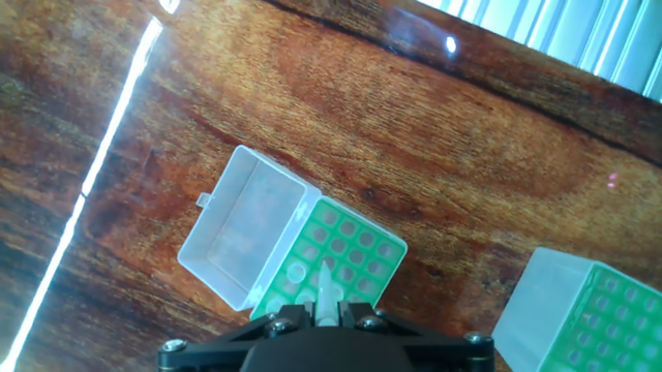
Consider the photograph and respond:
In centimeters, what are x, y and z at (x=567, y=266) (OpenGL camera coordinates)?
(21.5, -7.8, -43.3)

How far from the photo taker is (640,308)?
1.270ft

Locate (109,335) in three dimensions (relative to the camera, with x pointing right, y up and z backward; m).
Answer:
(-0.252, -0.172, -0.527)

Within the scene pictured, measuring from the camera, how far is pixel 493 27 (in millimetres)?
518

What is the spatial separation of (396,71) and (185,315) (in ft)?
1.183

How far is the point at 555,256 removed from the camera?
0.465 m

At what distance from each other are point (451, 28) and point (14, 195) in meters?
0.522

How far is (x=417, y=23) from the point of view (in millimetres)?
519

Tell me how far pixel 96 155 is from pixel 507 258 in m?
0.472

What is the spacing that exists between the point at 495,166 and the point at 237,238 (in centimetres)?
29.9

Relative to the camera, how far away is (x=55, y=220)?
0.526 m

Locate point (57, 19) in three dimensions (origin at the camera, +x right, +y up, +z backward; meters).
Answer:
(-0.309, 0.182, -0.524)

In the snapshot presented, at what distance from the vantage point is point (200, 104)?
1.717ft

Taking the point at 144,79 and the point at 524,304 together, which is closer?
the point at 524,304

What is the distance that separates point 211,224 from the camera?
1.700ft

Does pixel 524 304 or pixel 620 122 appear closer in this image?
pixel 524 304

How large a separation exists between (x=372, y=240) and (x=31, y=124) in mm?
412

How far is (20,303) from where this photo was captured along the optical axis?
52.7 centimetres

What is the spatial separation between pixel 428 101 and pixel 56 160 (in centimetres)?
42.1

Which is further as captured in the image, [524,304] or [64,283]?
[64,283]

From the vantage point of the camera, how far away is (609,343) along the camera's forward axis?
38.8 cm
